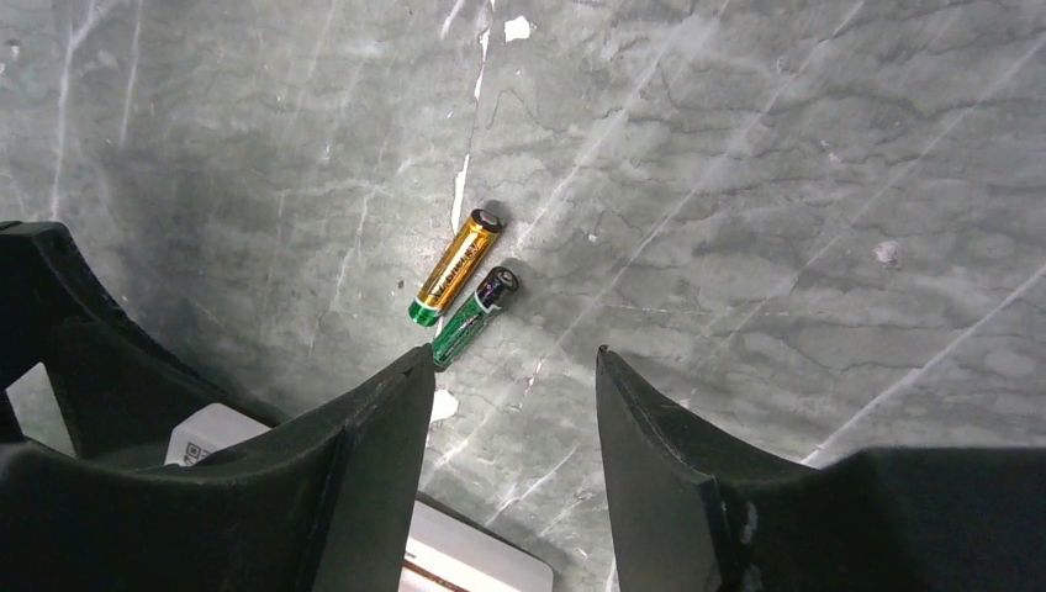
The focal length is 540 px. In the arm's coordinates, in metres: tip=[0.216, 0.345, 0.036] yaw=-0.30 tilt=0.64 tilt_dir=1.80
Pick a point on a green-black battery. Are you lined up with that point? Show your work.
Green-black battery: at (498, 284)
Going straight down, the gripper lands at: (542, 329)
Gap right in the picture ≈ -0.010 m
Gap up in the picture ≈ 0.017 m
Picture right, in the arm's axes = (cos(yaw), sin(yaw)) = (cos(-0.30), sin(-0.30)) = (0.955, -0.296)
Picture up, in the arm's axes = (-sin(yaw), cos(yaw)) = (0.296, 0.955)
Move = gap right × picture right + gap up × picture up = -0.010 × (0.955, -0.296) + 0.017 × (0.296, 0.955) = (-0.005, 0.019) m
Goal = tip + move = (0.216, 0.345) + (-0.005, 0.019) = (0.211, 0.364) m
Length of the move = √((-0.005)² + 0.019²) = 0.01965 m
Lined up (within 0.02 m)? 0.01965 < 0.02, so yes
